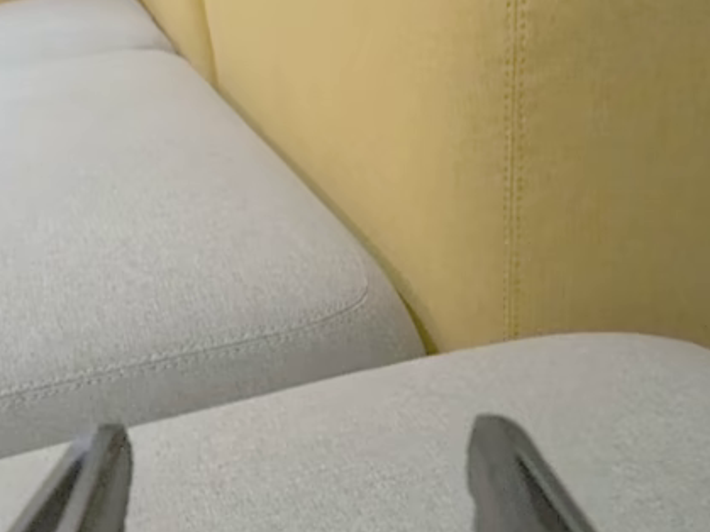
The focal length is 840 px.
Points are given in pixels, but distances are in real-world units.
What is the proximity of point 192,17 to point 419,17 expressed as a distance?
109.2 centimetres

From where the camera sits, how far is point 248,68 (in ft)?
3.794

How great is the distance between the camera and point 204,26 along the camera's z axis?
4.967ft

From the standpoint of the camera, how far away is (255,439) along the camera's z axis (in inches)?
14.23

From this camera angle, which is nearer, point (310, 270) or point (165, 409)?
point (165, 409)

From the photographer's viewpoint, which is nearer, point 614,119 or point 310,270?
point 614,119

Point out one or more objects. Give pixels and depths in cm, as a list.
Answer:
- yellow backrest (558, 24): 46.9 cm

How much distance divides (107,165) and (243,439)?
0.479m

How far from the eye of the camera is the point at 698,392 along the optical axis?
38.1 cm

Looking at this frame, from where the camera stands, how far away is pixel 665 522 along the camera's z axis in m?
0.289

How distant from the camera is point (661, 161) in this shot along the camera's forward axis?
0.506 metres

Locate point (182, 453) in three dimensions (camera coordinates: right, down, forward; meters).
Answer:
(-0.076, 0.082, 0.355)

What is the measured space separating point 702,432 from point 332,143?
1.597 ft

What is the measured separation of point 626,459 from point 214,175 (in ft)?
1.647

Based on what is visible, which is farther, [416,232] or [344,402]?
[416,232]

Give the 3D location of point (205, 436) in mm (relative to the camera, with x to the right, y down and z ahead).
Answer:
(-68, 78, 371)

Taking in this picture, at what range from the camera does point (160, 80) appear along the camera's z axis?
1169mm

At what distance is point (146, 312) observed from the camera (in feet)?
1.745
